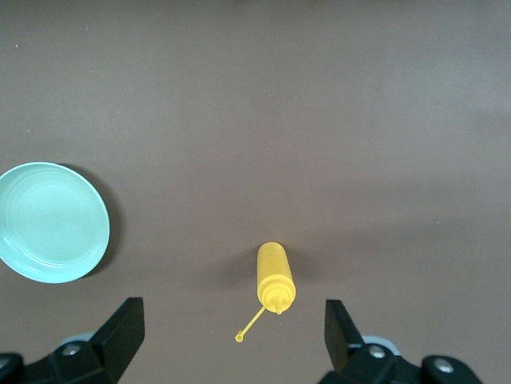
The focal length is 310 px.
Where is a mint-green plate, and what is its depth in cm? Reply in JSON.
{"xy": [53, 215], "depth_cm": 50.2}
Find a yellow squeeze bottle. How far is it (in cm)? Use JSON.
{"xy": [275, 286], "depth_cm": 37.5}
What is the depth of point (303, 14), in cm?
45.4
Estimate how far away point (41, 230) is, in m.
0.507
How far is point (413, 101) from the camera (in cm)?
47.3
